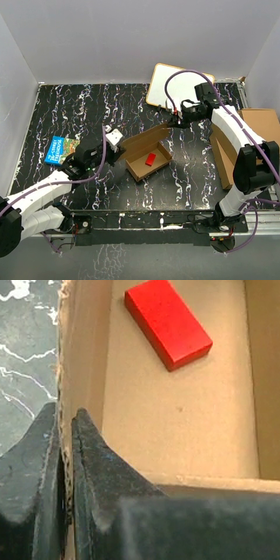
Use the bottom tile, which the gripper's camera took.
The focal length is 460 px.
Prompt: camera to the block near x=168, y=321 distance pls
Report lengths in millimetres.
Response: That's 281 millimetres.

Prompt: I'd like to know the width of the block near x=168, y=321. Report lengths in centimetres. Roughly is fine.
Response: Just about 3 centimetres.

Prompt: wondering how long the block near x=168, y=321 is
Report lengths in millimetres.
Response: Roughly 58 millimetres at its longest.

